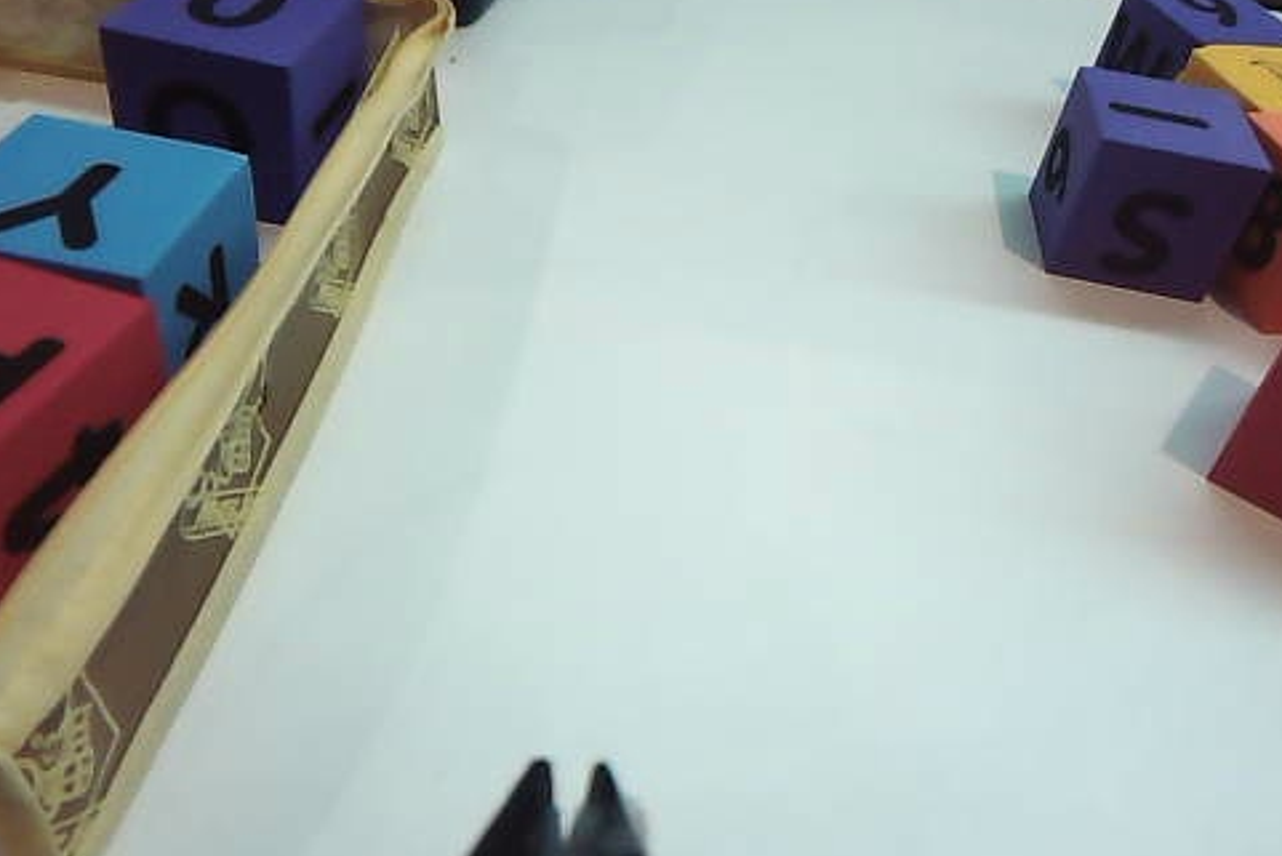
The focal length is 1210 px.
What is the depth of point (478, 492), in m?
0.275
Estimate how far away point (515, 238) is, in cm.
35.5
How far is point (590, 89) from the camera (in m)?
0.433
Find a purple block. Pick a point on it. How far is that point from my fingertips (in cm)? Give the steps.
Where the fingertips would meet: at (565, 811), depth ≈ 9.5 cm
Purple block: at (1155, 174), depth ≈ 36.2 cm
Ahead = object depth - fingertip depth = 36.2 - 9.5 = 26.7 cm
Right of the fingertips ≈ 15.0 cm
Down from the fingertips ≈ -8.3 cm
Total distance = sqrt(ahead^2 + right^2 + down^2) = sqrt(26.7^2 + 15.0^2 + (-8.3)^2) = 31.7 cm
